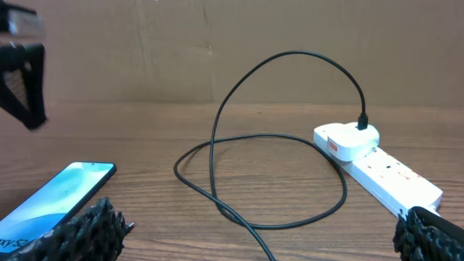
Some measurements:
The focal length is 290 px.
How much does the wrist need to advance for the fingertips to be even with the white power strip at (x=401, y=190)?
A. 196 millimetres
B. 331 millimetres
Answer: A.
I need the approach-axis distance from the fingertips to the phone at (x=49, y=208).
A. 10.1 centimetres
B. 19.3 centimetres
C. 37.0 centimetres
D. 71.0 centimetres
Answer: B.
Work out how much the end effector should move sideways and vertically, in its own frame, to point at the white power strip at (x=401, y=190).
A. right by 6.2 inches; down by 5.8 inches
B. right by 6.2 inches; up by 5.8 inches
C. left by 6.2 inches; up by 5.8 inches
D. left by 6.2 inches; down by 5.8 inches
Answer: A.
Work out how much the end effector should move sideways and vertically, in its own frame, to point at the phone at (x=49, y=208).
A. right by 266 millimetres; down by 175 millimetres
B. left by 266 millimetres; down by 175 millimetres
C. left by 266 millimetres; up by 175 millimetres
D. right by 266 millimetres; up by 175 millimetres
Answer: B.
